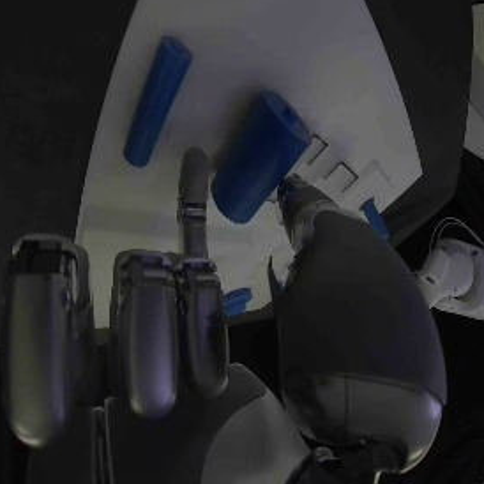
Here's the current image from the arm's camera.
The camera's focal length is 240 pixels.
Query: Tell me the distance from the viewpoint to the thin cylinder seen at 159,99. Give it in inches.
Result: 3.6
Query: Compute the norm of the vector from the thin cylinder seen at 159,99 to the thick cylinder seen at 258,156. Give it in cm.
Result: 5.3
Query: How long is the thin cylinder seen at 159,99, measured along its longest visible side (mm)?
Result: 52
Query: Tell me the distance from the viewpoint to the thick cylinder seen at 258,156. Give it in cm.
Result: 11.7
